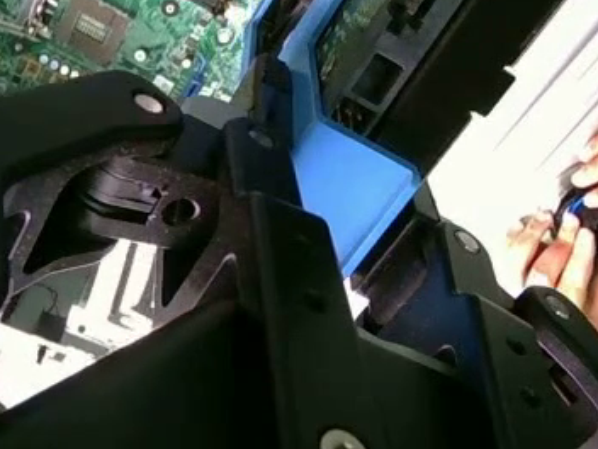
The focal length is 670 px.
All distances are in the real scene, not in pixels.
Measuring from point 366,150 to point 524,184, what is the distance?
433 millimetres

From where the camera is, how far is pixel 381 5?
0.130m

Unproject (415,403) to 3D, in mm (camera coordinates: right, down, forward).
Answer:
(15, 23, 88)

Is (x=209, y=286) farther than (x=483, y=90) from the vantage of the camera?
No

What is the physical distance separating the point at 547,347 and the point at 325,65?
74 mm

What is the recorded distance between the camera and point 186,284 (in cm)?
10.8

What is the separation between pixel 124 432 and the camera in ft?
0.215

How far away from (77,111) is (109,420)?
0.049 metres

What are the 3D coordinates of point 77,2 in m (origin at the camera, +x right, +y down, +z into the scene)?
(-0.141, -0.141, 0.416)

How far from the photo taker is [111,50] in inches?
17.13

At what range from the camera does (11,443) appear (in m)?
0.060

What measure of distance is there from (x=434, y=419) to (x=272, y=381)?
0.026 m

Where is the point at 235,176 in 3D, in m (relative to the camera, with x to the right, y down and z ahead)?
(-0.010, -0.008, 0.109)

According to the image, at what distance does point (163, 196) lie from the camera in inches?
4.47

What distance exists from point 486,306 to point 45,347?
12.80 inches

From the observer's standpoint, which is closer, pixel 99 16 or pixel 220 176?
pixel 220 176

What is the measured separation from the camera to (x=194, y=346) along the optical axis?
7.9 cm

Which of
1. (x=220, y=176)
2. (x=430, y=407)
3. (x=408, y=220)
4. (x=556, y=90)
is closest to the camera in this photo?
(x=430, y=407)

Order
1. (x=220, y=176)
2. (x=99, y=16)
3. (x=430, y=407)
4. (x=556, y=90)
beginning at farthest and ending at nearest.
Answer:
(x=556, y=90), (x=99, y=16), (x=220, y=176), (x=430, y=407)

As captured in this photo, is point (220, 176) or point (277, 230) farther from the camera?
point (220, 176)

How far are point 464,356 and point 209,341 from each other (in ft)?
0.132

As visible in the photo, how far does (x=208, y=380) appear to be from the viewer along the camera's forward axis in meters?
0.076

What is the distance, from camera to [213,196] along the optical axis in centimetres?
11.4
